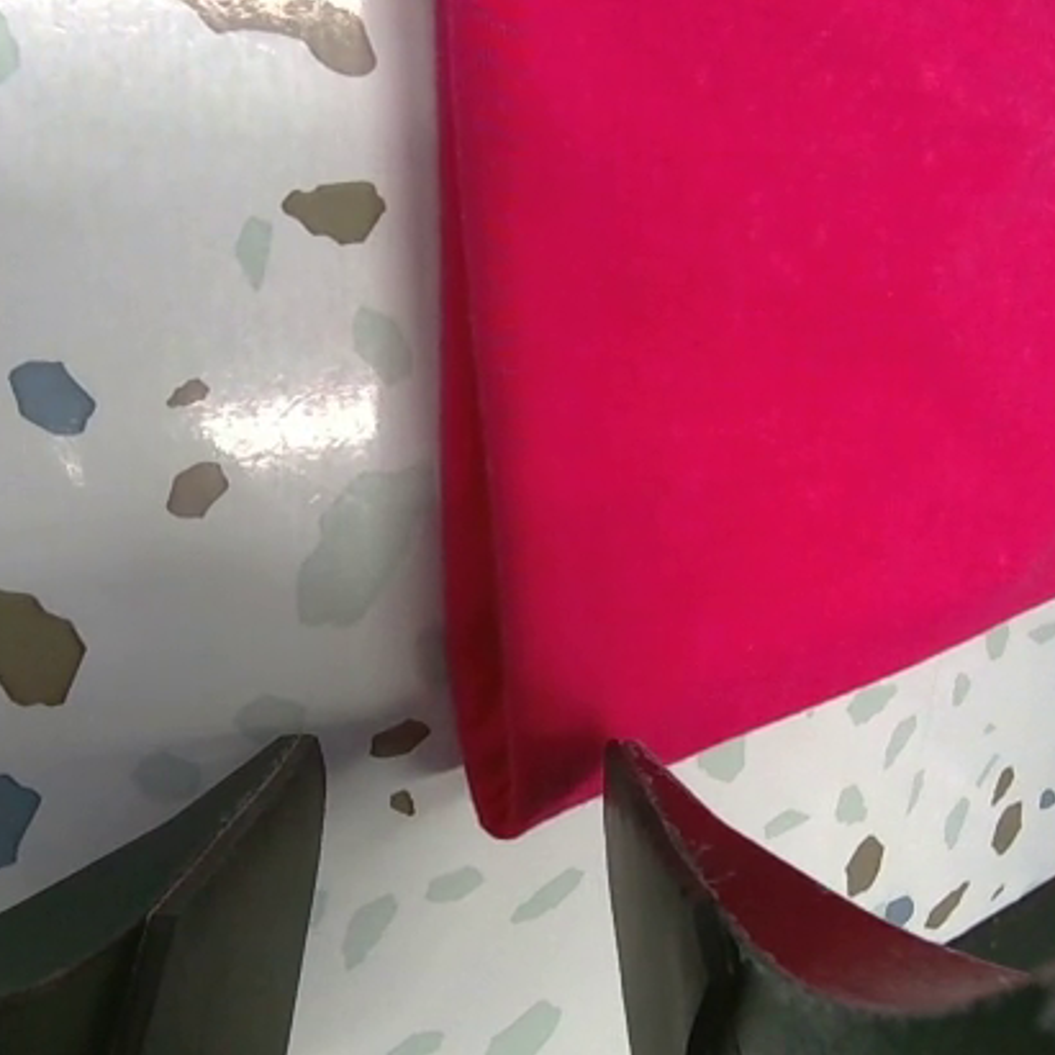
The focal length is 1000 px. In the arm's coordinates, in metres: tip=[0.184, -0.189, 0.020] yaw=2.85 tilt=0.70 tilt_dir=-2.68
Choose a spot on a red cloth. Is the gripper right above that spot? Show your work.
Red cloth: pixel (884, 293)
Where the gripper would land: (412, 712)
Offset right in the picture ≈ 0.085 m
Offset up in the picture ≈ 0.062 m
Picture right, in the arm's axes = (cos(yaw), sin(yaw)) = (cos(2.85), sin(2.85)) = (-0.958, 0.287)
Picture up, in the arm's axes = (-sin(yaw), cos(yaw)) = (-0.287, -0.958)
Move = offset right × picture right + offset up × picture up = 0.085 × (-0.958, 0.287) + 0.062 × (-0.287, -0.958) = (-0.099, -0.035) m
Target = tip + move = (0.184, -0.189) + (-0.099, -0.035) = (0.085, -0.224) m
Distance to move = √((-0.099)² + (-0.035)²) = 0.105 m
Lined up (within 0.02 m)? 0.105 ≥ 0.02, so no
